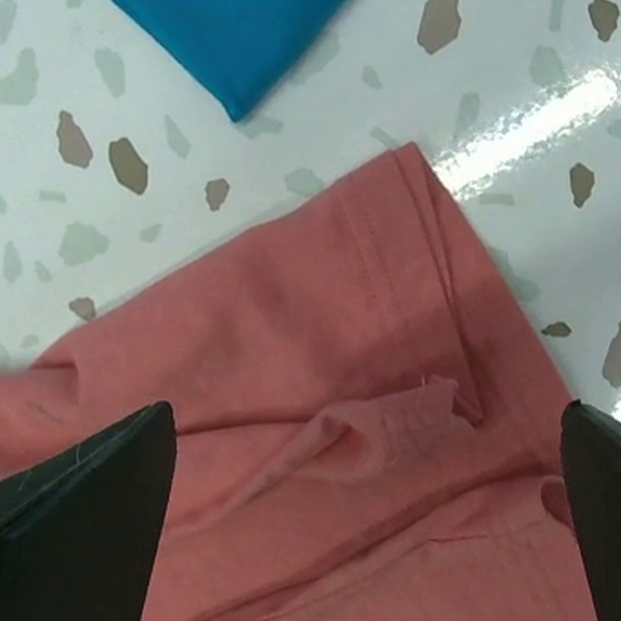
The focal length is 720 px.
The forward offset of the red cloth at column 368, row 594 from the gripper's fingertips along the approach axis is 0.008 meters.
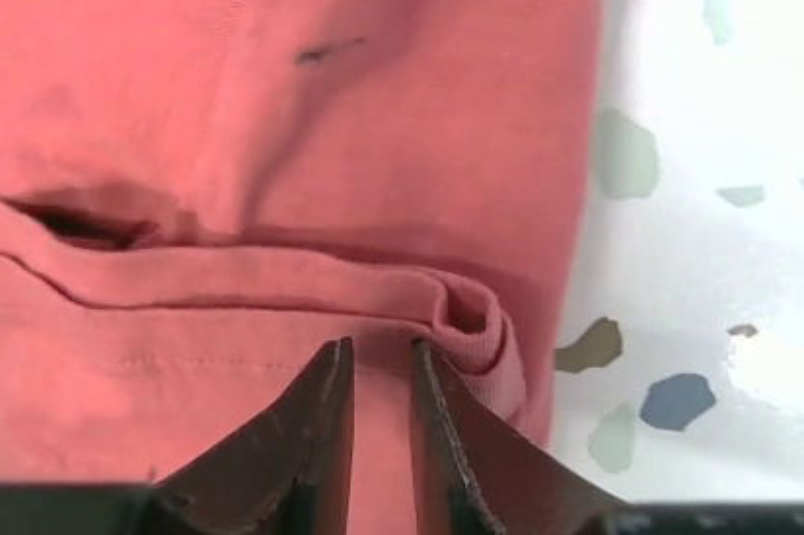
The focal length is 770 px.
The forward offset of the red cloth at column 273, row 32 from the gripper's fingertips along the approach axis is 0.040 meters.
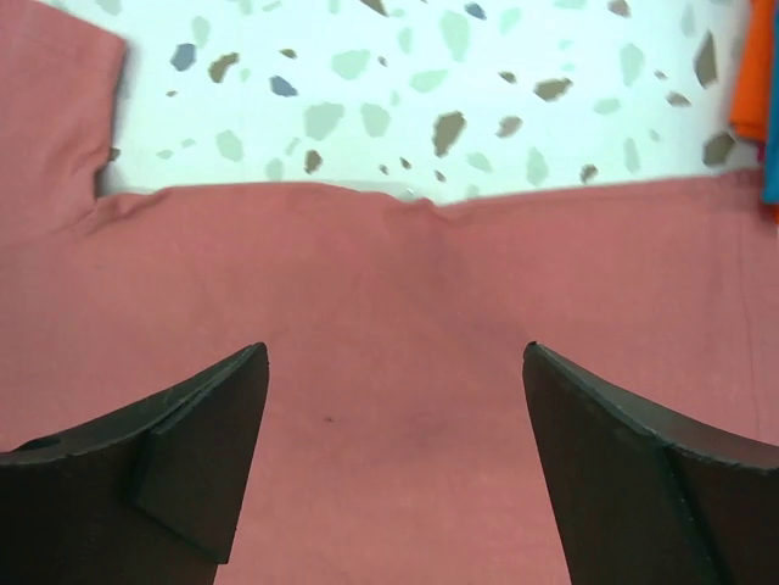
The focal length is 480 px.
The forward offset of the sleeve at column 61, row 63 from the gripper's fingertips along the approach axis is 0.181 meters.
